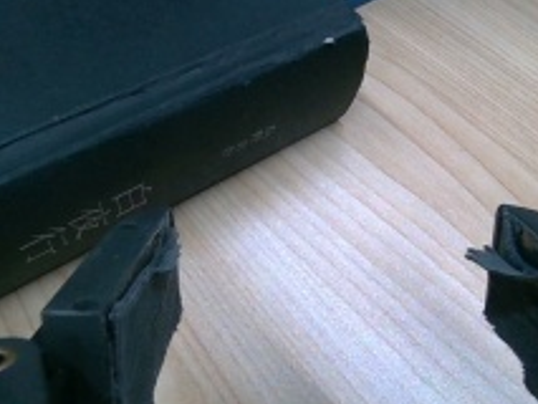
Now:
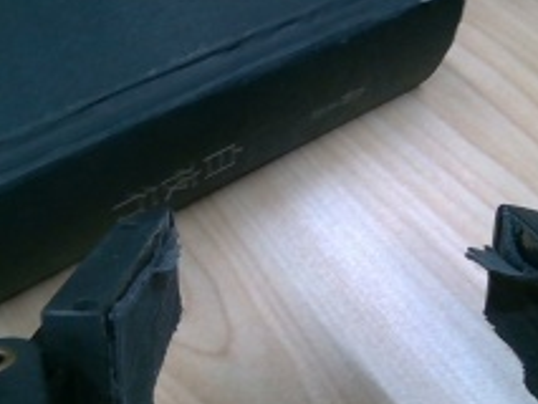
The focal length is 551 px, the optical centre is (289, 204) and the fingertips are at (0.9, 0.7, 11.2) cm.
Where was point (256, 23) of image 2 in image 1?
[160, 69]
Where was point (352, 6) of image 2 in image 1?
[256, 50]
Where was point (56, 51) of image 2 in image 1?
out of view
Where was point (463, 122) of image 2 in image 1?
[379, 155]
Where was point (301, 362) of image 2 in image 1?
[214, 394]
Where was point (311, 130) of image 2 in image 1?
[226, 167]
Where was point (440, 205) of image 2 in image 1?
[355, 235]
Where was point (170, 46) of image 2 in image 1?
[76, 93]
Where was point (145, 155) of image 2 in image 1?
[48, 197]
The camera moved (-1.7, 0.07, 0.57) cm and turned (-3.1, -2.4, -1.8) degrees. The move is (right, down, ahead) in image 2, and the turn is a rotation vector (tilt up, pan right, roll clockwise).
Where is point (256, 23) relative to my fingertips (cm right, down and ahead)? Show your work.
In image 1: (160, 69)
Lens distortion: small
With the camera's turn undone = (160, 69) rotated by (3.1, 2.4, 1.8) degrees = (187, 35)
Disparity in x = 187 - 256 = -69 px
Pixels from centre = 187 - 289 = -102 px
Depth = (focal length * move right - pixels from centre * move ahead) / disparity = (551 * (-1.7) - (-102) * 0.57) / (-69) = (-936.7 - (-58.14)) / (-69) = -878.56 / (-69) = 12.7 cm
Right of the camera = (x - centre x) * depth / focal length = (256 - 289) * 12.7 / 551 = -0.8 cm
Down from the camera = (y - centre y) * depth / focal length = (23 - 204) * 12.7 / 551 = -4.2 cm
Offset = (right, down, depth) - fingertips = (-0.8, -4.2, 12.7) - (0.9, 0.7, 11.2) = (-1.7, -4.9, 1.5) cm
Would closing now pinch that exact spot? no
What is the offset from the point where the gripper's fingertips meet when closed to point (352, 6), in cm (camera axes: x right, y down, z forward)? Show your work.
In image 1: (256, 50)
Lens distortion: small
With the camera's turn undone = (256, 50) rotated by (3.1, 2.4, 1.8) degrees = (284, 17)
Disparity in x = 284 - 352 = -68 px
Pixels from centre = 284 - 289 = -5 px
Depth = (focal length * move right - pixels from centre * move ahead) / disparity = (551 * (-1.7) - (-5) * 0.57) / (-68) = (-936.7 - (-2.85)) / (-68) = -933.85 / (-68) = 13.7 cm
Right of the camera = (x - centre x) * depth / focal length = (352 - 289) * 13.7 / 551 = 1.6 cm
Down from the camera = (y - centre y) * depth / focal length = (6 - 204) * 13.7 / 551 = -4.9 cm
Offset = (right, down, depth) - fingertips = (1.6, -4.9, 13.7) - (0.9, 0.7, 11.2) = (0.7, -5.6, 2.5) cm
Would closing now pinch that exact spot? no
